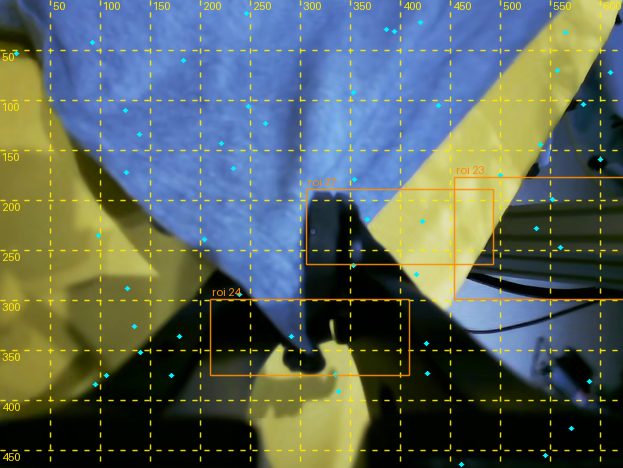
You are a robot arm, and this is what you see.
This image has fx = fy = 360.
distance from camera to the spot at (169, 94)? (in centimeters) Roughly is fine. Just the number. 14
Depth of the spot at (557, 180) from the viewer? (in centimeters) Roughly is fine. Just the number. 145
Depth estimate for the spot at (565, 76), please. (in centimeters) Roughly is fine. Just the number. 33
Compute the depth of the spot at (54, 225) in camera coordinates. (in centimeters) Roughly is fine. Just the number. 15
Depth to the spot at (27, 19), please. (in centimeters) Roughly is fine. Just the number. 13
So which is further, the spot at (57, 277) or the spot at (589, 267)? spot at (589, 267)
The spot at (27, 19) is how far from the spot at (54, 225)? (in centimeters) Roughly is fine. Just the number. 8
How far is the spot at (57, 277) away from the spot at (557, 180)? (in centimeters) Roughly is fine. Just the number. 172
